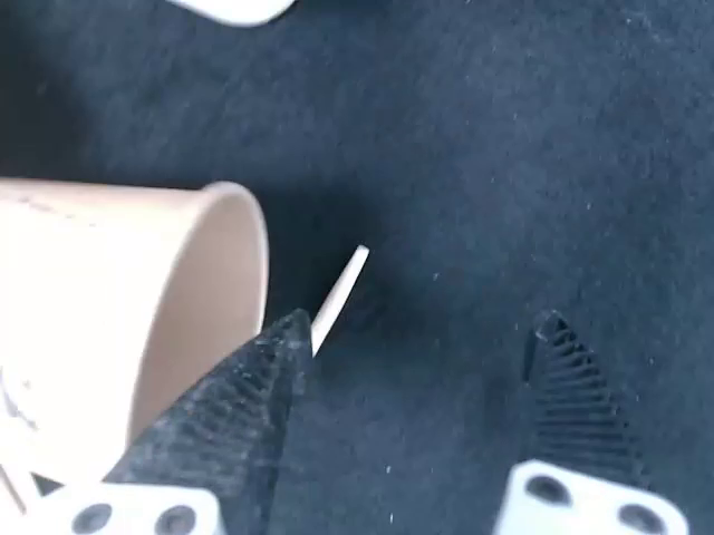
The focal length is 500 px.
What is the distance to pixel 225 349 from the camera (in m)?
0.164

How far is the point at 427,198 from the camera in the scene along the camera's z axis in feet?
0.548

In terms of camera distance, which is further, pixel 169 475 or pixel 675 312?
pixel 675 312

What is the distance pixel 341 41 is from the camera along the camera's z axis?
0.156 metres

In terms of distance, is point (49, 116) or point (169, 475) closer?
point (169, 475)

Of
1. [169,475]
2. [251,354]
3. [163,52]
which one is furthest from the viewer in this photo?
[163,52]

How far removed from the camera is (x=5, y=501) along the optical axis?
6.24 inches

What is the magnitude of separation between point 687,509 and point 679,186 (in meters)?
0.127

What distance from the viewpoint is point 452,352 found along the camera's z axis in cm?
17.6

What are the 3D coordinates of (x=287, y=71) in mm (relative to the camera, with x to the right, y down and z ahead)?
(-25, -60, 155)

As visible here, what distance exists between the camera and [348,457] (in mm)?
176

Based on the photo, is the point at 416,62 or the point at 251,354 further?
the point at 416,62

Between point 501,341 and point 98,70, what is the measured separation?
0.507 ft

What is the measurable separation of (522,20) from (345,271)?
9.9 cm

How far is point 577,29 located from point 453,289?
9.4cm

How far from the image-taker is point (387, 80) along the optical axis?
16.0cm

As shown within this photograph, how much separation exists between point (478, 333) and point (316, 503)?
3.23 inches

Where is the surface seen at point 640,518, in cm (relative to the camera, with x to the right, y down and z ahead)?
(4.0, 3.7, 7.3)

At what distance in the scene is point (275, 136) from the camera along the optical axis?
0.518 ft

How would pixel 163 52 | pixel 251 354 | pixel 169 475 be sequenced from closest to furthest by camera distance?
1. pixel 169 475
2. pixel 251 354
3. pixel 163 52

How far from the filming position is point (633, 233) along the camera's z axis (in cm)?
17.9

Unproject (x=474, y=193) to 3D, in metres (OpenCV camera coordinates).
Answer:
(0.036, -0.025, 0.169)

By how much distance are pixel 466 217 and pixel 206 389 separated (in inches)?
4.08
